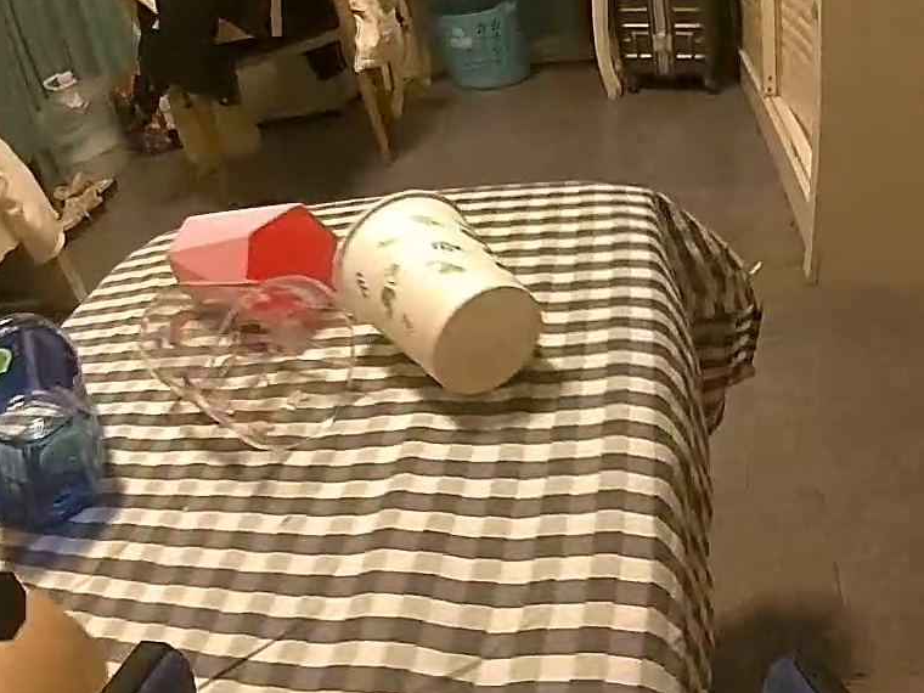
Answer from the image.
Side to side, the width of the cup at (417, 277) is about 0.055 meters.
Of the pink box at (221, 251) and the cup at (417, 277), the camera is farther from the pink box.
